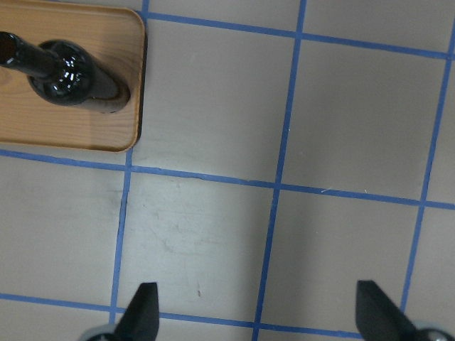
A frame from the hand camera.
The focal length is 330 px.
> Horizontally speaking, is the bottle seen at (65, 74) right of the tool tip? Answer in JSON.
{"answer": false}
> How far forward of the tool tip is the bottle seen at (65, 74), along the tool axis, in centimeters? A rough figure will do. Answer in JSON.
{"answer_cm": 19}
